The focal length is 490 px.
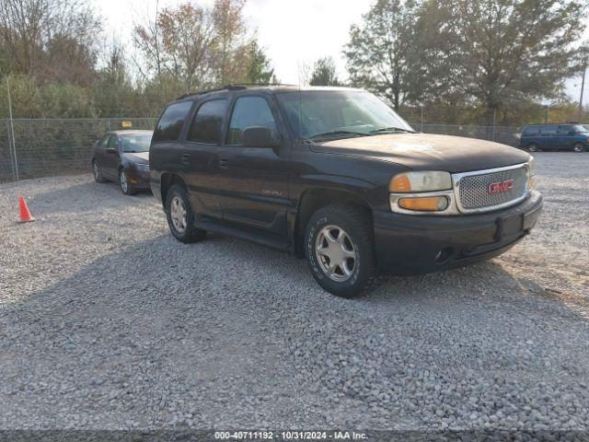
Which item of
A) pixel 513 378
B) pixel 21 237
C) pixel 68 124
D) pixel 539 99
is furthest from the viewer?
pixel 539 99

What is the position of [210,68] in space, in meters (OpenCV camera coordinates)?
(-4.39, -7.95, 25.38)

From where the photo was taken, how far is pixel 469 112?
3334cm

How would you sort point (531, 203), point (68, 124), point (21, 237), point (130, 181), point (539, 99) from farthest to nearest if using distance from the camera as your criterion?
point (539, 99), point (68, 124), point (130, 181), point (21, 237), point (531, 203)

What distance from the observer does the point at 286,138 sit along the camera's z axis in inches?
180

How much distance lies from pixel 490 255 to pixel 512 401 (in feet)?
5.14

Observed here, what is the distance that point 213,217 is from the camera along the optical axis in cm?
582

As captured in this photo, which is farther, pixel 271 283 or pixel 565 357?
pixel 271 283

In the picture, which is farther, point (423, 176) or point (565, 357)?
point (423, 176)

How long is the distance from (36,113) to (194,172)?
13.5m

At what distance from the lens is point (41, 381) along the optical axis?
3.15m

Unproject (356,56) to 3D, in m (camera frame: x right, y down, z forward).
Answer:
(5.37, -14.21, 42.06)

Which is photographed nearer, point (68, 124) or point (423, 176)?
point (423, 176)

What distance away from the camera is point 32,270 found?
558 centimetres

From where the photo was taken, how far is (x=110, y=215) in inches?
349

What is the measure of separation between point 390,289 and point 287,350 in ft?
4.46

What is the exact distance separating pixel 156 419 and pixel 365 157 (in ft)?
7.91

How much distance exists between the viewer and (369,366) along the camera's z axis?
123 inches

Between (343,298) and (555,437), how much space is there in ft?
6.70

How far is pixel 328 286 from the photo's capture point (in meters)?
4.29

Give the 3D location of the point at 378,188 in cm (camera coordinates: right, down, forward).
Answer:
(65, -25, 375)

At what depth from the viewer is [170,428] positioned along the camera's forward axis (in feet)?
8.56

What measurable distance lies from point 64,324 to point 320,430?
2524 millimetres
